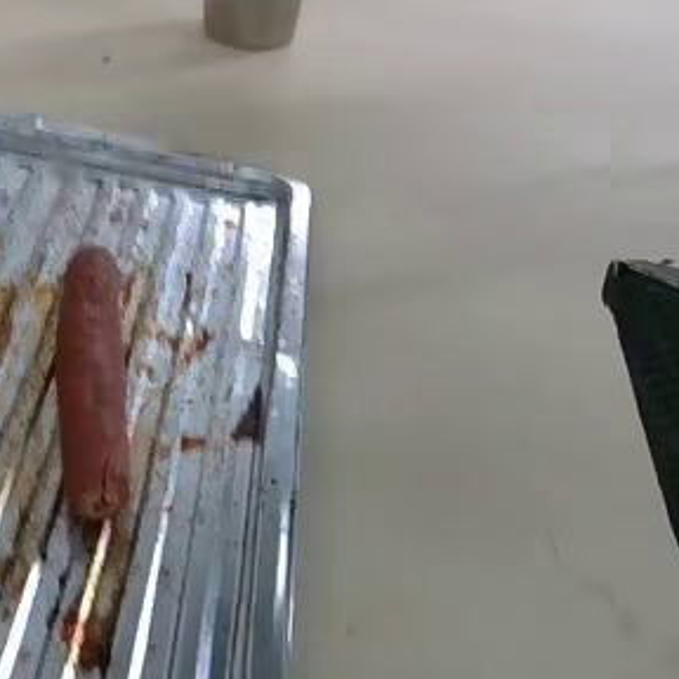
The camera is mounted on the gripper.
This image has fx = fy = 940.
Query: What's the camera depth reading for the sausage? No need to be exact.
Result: ~26 centimeters
